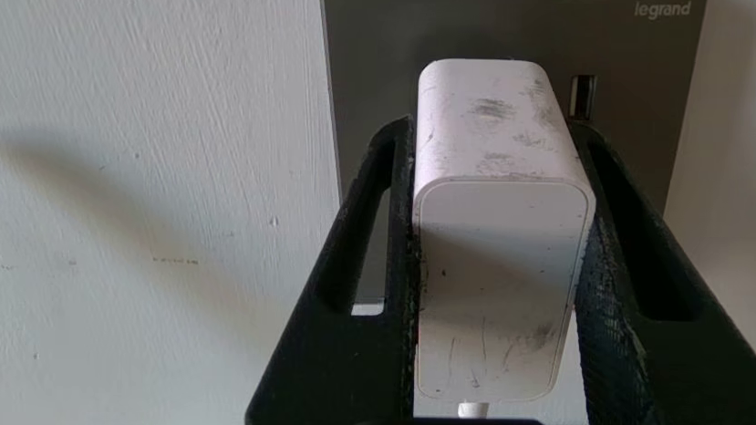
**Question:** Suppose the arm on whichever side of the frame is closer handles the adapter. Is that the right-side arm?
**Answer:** Yes

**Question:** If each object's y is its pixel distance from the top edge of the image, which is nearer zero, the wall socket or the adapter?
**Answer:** The wall socket

